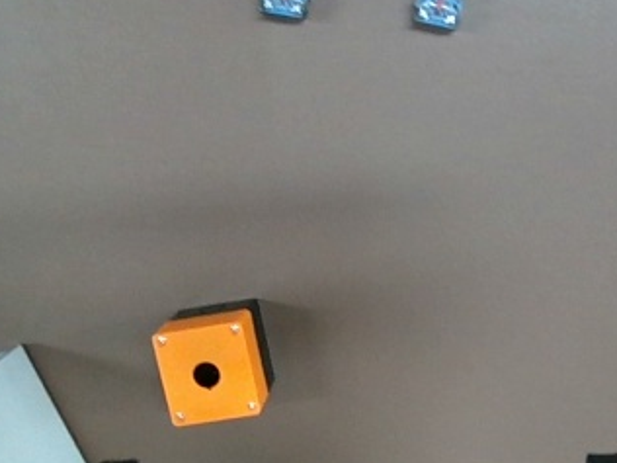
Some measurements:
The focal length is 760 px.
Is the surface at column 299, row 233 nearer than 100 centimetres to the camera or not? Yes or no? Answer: yes
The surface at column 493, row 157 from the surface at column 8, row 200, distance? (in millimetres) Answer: 409 millimetres
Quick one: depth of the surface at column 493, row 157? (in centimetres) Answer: 60.5 centimetres
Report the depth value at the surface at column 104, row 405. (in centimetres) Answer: 70.5 centimetres
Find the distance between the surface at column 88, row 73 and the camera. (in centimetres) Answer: 64.2 centimetres
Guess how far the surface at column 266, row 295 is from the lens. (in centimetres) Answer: 66.1 centimetres
